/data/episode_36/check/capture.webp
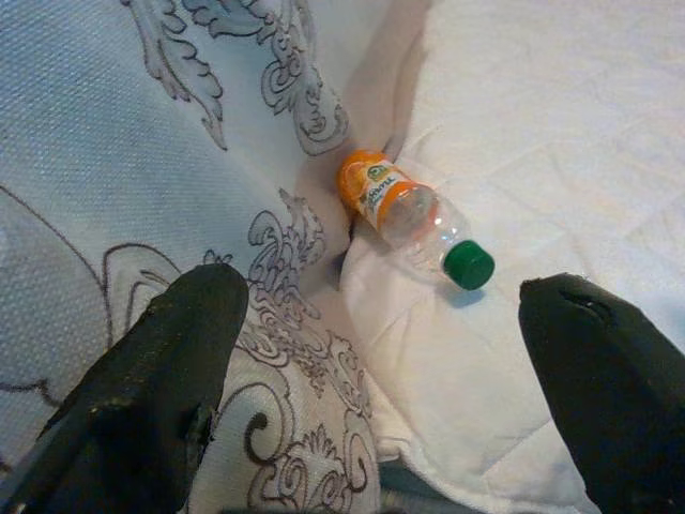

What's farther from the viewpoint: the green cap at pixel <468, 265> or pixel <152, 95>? The green cap at pixel <468, 265>.
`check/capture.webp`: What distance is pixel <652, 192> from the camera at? 345 millimetres.
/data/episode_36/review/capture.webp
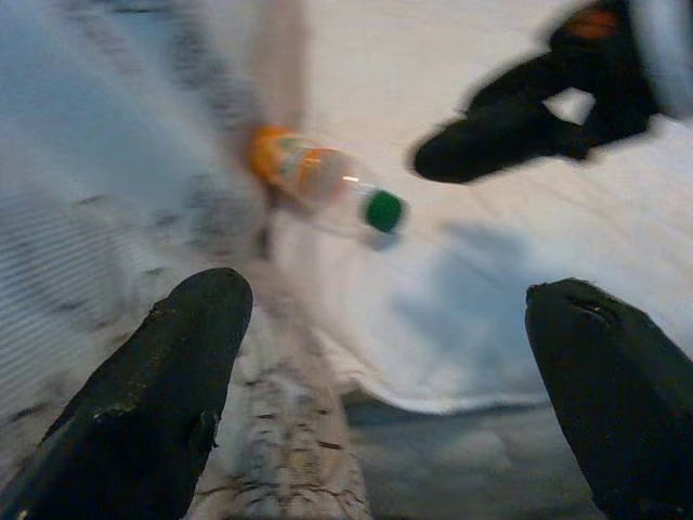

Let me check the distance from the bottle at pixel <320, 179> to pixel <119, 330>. 246 millimetres.
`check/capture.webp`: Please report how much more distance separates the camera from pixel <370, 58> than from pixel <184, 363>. 387 millimetres.
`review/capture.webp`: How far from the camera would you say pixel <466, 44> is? 549 millimetres.
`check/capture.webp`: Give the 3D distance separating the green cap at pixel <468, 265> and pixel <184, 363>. 242 millimetres.
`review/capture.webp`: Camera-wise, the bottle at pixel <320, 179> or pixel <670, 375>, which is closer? Pixel <670, 375>.
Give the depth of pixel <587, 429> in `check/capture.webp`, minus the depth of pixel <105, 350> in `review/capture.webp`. -58 millimetres.
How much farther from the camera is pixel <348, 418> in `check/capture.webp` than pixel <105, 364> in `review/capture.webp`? 159 millimetres.
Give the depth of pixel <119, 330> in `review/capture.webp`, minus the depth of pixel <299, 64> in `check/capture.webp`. -140 millimetres.
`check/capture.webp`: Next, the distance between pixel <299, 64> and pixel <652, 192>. 292 millimetres.
